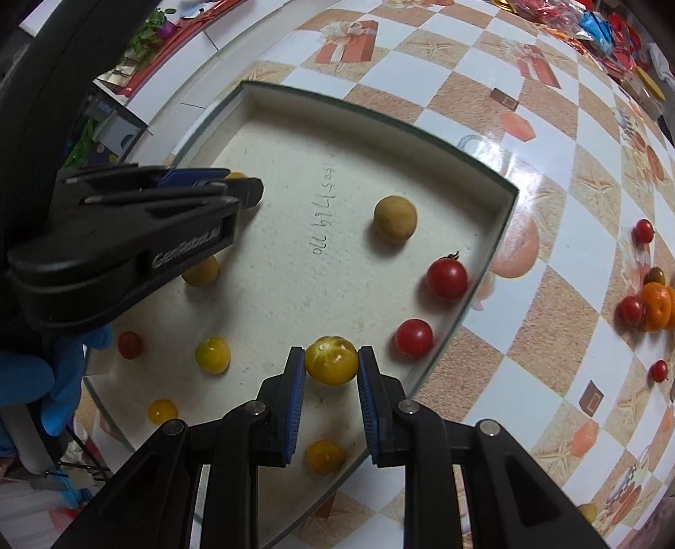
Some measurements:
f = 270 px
What distance is the spot at pixel 497,372 from the camera at (centimeters)?

13.4 cm

How far away from the viewer does the ribbed yellow tomato near 331,360 sit (centimeters)?

10.3 cm

Is the spot at pixel 491,250 or the spot at pixel 262,485 the nearer one?

the spot at pixel 491,250

